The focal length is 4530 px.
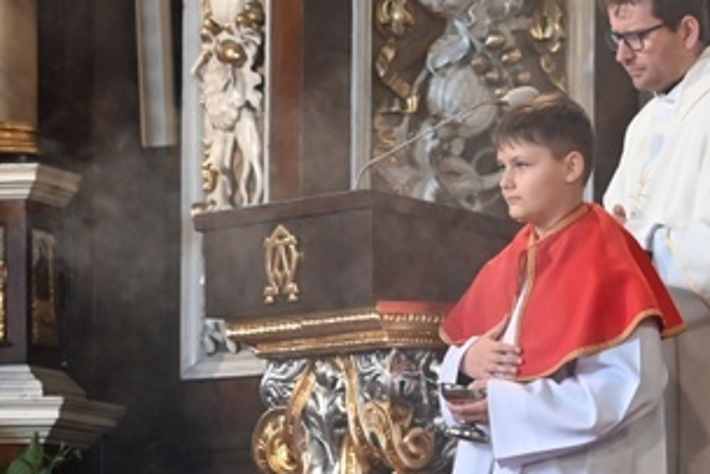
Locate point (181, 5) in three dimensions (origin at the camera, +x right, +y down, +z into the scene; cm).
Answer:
(-47, -62, 1218)

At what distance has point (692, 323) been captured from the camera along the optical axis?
9.40 metres

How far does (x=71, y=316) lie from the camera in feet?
39.8

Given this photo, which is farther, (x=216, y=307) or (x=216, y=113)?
(x=216, y=113)

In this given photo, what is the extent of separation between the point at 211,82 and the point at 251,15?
8.9 inches

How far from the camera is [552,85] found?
1133 centimetres

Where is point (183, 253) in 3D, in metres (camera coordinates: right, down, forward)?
(-0.46, 0.04, 12.04)

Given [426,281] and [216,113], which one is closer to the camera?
[426,281]

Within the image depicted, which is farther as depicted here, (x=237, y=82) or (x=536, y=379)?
(x=237, y=82)

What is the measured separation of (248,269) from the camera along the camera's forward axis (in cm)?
982

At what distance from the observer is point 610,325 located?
8.53 meters

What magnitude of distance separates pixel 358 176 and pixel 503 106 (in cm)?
45

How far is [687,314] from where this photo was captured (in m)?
9.38

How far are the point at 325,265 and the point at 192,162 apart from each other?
96.1 inches

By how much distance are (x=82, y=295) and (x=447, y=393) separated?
3.52 meters

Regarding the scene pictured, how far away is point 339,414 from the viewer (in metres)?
9.63

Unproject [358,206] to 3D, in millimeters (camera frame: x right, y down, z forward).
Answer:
(7, -63, 9485)

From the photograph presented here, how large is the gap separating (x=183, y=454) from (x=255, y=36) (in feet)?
3.79

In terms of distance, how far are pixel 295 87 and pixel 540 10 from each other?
2.31 feet

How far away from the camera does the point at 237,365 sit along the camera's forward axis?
11818 mm

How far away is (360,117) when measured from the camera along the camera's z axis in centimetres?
1094
